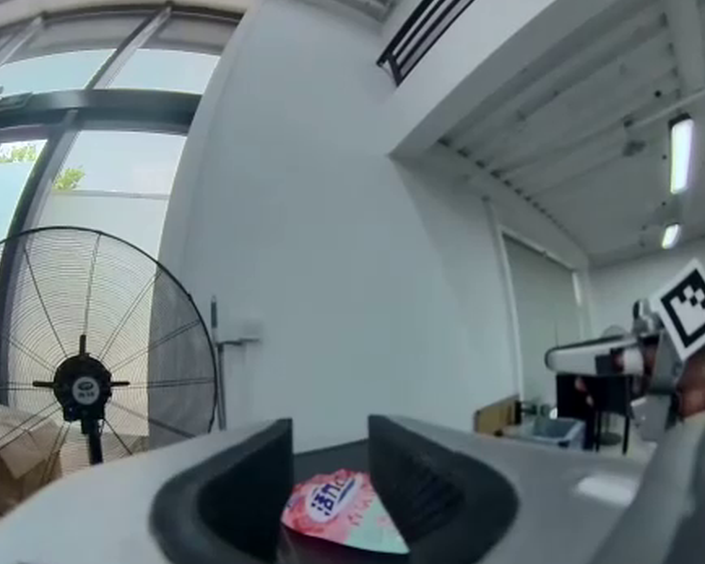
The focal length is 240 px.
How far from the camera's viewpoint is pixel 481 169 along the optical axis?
205.3cm

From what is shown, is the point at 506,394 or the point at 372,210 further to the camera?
the point at 506,394

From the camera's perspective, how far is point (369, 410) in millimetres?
1042

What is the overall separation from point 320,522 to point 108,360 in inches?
25.29

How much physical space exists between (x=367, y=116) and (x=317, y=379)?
1.697 metres

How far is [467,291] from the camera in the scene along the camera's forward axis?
5.270ft

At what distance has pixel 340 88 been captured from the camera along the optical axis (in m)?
1.513

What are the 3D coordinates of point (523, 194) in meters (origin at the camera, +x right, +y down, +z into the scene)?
(1.897, -0.976, 2.412)

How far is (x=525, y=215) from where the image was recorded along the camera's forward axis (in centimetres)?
241.1

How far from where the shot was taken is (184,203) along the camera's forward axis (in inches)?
33.32

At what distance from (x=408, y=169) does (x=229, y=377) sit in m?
1.615

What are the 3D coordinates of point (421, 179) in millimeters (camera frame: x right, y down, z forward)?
(488, -713, 1652)

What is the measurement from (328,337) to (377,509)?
0.760 meters

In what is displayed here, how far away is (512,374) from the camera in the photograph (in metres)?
1.731

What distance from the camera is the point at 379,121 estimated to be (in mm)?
1606

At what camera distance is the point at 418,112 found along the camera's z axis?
1320mm

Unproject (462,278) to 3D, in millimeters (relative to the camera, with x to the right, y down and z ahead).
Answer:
(737, -27, 1609)

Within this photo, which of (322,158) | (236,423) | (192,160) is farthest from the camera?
(322,158)

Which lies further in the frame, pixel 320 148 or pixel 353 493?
pixel 320 148

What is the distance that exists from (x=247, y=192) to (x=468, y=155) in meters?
1.833

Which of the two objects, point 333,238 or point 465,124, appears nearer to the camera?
point 333,238

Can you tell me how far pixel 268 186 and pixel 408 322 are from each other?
96.8cm

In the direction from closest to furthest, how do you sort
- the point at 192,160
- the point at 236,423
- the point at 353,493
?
the point at 353,493 → the point at 236,423 → the point at 192,160
